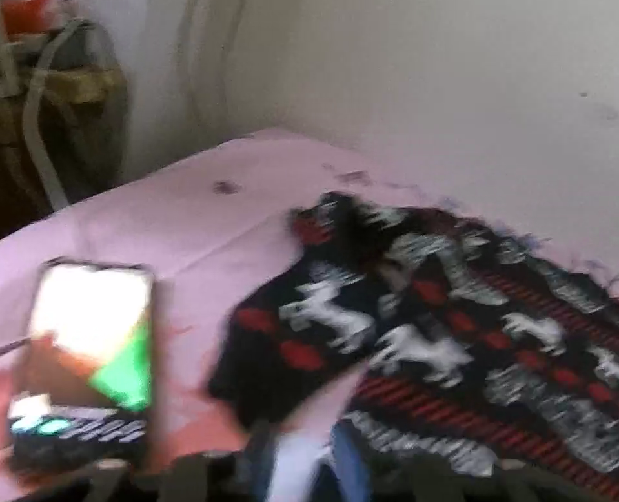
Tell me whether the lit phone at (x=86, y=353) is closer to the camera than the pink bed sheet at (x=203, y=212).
Yes

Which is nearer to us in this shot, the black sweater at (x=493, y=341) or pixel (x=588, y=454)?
pixel (x=588, y=454)

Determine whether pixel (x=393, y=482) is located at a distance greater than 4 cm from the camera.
Yes

